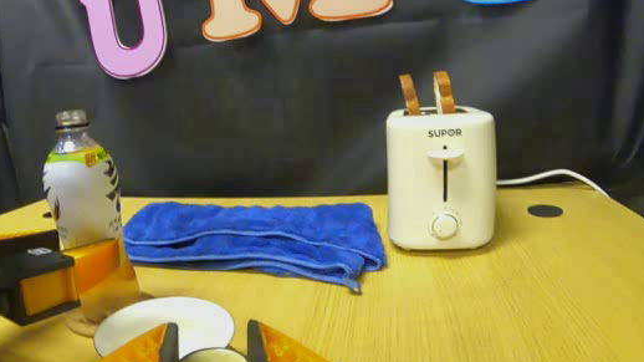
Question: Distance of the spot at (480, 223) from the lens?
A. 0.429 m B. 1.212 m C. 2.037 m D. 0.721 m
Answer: A

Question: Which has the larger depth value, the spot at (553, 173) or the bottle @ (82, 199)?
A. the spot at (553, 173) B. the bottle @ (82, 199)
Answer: A

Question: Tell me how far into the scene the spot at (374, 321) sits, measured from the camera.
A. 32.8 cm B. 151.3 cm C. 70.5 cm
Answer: A

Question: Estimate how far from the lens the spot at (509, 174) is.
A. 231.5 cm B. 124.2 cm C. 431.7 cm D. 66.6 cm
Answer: D

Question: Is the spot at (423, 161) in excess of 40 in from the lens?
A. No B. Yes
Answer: A

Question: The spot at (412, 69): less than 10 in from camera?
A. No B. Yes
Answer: A

